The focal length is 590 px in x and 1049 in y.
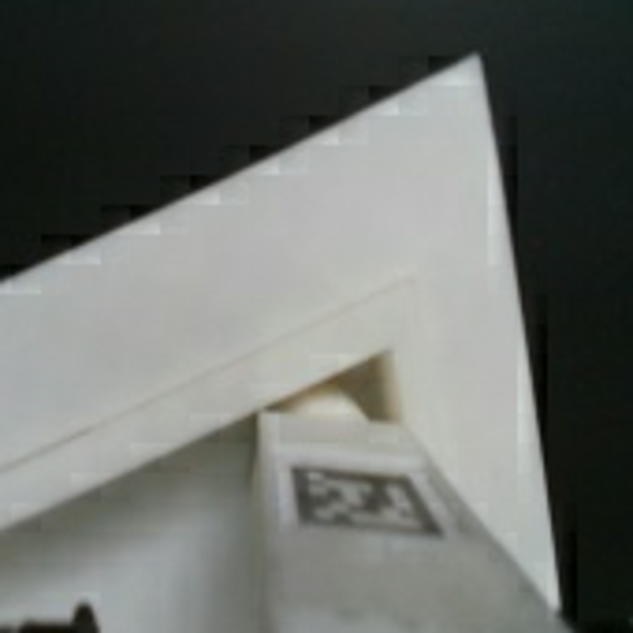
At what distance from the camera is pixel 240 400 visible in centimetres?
11.7

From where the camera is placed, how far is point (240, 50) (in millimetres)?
143

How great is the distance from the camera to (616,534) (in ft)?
0.517

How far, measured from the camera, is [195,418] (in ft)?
0.380

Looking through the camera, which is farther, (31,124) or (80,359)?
(31,124)

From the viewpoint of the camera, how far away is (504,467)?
122 mm

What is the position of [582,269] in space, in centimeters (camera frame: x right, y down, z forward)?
(6.7, -0.7, 15.4)

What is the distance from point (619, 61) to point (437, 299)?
0.229ft

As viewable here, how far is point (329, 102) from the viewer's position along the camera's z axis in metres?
0.146

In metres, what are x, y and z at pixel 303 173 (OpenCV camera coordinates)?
(-0.003, -0.016, 0.116)

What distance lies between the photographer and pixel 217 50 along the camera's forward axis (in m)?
0.143

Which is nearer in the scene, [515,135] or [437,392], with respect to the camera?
[437,392]

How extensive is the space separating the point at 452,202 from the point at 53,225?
0.305ft

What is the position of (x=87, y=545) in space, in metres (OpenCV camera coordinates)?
(-0.056, 0.032, 0.141)

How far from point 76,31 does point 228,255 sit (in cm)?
5.6

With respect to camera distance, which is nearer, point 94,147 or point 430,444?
point 430,444

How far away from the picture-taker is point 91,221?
141 millimetres

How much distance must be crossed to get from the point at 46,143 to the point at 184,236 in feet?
0.159

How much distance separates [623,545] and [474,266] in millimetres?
73

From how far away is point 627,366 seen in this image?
156mm

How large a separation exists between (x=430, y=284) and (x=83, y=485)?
0.238ft
